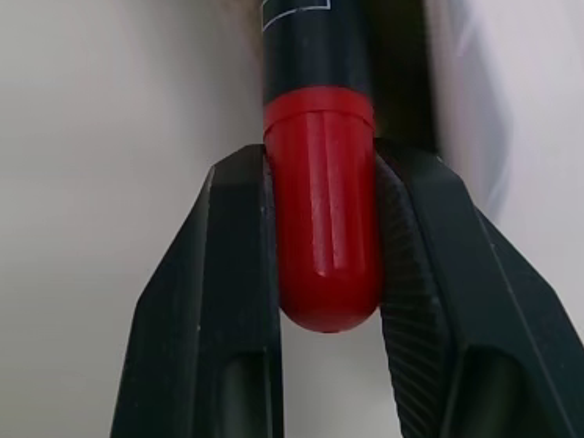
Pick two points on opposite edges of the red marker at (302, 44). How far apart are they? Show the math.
True span ≈ 1.7 cm
Opposite edges: (264, 46), (367, 41)
Span in pixels = √((367 - 264)² + (46 - 41)²) = 103 px
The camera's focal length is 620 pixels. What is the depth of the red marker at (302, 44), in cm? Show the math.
Depth = focal length · true span / span in pixels = 620 · 1.7 / 103 = 10.2 cm
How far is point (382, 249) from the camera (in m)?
0.084
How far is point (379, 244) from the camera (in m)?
0.084
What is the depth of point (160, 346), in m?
0.061
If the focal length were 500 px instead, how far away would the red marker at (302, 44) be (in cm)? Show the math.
Depth = focal length · true span / span in pixels = 500 · 1.7 / 103 = 8.3 cm
